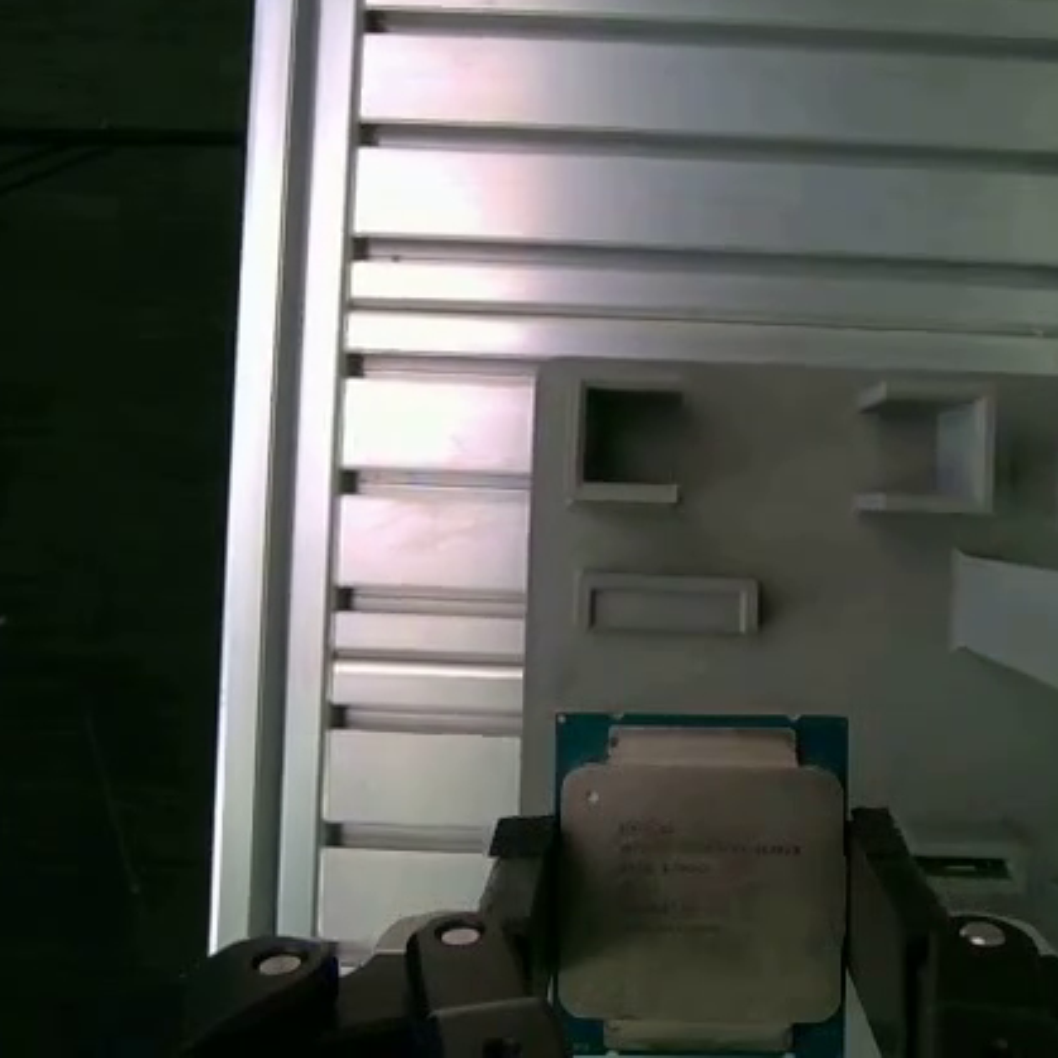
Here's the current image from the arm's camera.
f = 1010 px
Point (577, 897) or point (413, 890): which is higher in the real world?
Point (577, 897)
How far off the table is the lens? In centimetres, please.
About 34.2 cm
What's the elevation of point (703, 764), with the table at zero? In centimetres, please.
About 18.9 cm
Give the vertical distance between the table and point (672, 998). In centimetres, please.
About 19.2 cm
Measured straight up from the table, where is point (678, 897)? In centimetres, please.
About 19.2 cm
